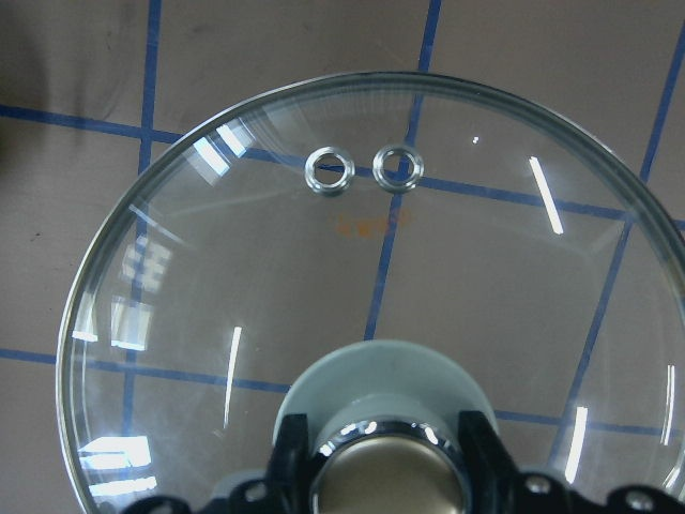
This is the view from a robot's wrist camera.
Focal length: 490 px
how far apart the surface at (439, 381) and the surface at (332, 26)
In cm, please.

around 36.8 cm

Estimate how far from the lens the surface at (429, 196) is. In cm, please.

around 45.2 cm

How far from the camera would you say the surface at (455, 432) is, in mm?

around 148 mm

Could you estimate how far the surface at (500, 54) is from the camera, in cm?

around 44.6 cm

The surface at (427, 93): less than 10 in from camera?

yes

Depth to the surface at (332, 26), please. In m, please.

around 0.432 m

